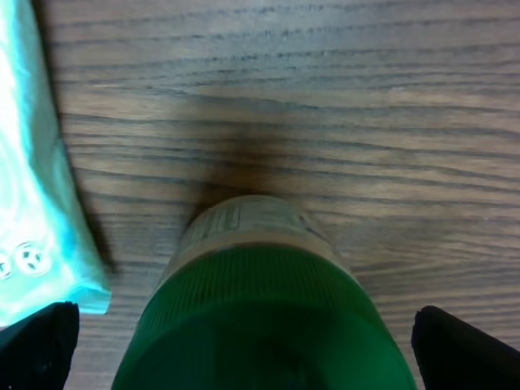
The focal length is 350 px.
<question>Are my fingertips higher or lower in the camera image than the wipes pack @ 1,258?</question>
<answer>In the camera image, the fingertips appear lower than the wipes pack @ 1,258.</answer>
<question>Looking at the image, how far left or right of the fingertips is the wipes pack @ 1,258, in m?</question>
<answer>Should be 0.094 m to the left.</answer>
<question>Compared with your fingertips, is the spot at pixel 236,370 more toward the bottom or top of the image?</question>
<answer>The spot at pixel 236,370 is nearer the bottom of the image than the fingertips.</answer>
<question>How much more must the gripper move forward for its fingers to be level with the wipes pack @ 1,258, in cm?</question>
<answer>That'd be 3.8 cm.</answer>
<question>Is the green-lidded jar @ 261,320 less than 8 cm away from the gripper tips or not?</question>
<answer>Yep.</answer>
